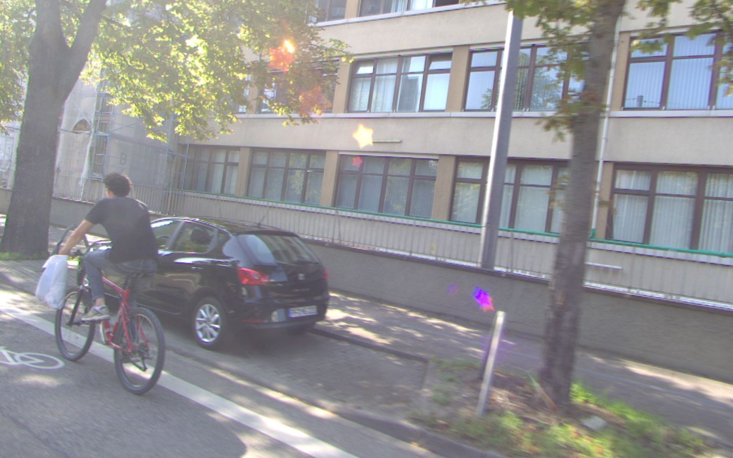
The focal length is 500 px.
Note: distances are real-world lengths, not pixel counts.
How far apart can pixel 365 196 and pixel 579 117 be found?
1825cm

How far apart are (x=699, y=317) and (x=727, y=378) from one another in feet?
2.79

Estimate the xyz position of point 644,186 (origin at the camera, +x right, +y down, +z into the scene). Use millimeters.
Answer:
(9080, -1336, 15871)

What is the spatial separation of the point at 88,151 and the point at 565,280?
27.0 m

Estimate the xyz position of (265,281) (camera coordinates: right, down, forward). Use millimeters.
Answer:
(-1155, 582, 5926)

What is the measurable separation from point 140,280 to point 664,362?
7050 millimetres

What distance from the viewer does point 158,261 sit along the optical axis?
4.26 meters

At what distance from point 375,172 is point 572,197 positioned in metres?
18.1

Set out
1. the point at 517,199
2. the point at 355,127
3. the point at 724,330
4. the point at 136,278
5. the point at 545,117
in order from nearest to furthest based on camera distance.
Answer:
the point at 136,278
the point at 545,117
the point at 724,330
the point at 517,199
the point at 355,127

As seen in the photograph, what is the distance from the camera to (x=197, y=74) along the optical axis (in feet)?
35.4

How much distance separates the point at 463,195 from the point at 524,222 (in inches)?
107

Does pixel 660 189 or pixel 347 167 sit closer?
pixel 660 189

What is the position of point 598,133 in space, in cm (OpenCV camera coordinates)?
(204, -81, 430)

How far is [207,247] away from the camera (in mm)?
6104

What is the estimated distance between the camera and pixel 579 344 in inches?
308

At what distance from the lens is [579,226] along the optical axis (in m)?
4.31

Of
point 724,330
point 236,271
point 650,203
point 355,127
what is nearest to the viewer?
point 236,271

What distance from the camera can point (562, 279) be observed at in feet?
14.3

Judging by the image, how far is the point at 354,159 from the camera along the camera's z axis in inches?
903

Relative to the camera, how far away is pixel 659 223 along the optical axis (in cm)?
1556

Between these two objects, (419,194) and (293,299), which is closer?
(293,299)

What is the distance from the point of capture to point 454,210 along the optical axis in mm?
19871

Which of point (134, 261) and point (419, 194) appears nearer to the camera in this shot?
point (134, 261)
